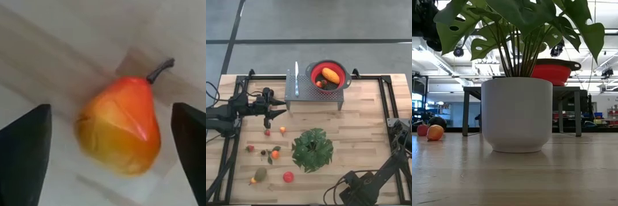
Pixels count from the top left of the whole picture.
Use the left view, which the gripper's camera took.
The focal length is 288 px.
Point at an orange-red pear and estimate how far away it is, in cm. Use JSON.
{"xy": [118, 124], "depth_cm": 9.0}
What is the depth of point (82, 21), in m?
0.10
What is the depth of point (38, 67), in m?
0.11
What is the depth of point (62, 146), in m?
0.12
